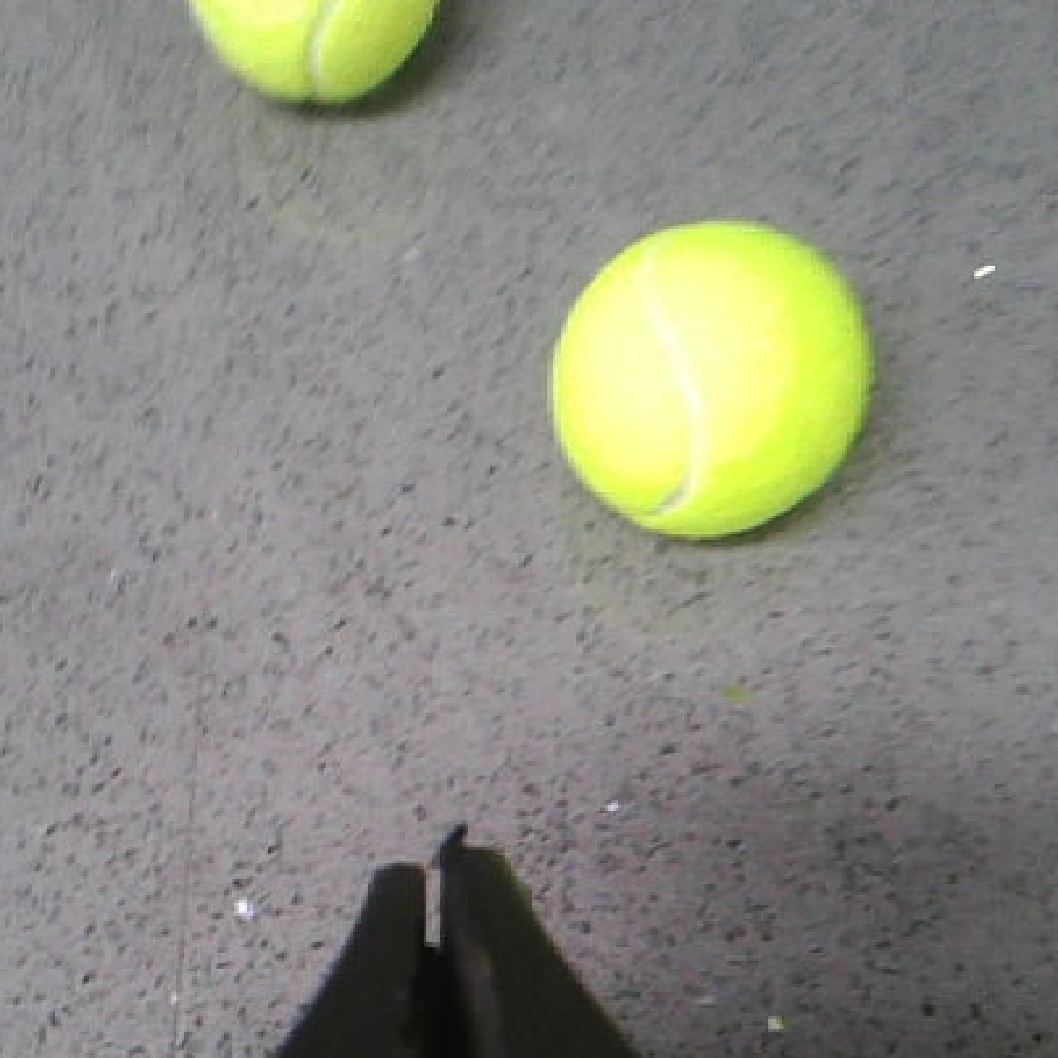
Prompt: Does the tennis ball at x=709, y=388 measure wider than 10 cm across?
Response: No

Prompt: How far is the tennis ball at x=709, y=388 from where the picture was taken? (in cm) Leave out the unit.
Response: 25.8

